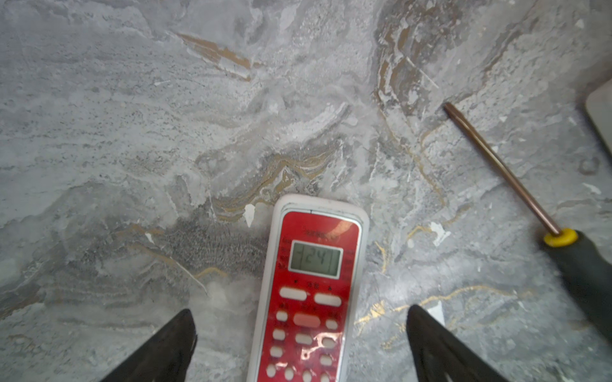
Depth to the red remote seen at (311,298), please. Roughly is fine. 5 in
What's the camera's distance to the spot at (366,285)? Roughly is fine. 5 in
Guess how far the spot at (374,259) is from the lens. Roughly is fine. 5 in
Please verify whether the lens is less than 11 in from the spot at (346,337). Yes
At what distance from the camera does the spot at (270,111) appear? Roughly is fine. 5 in
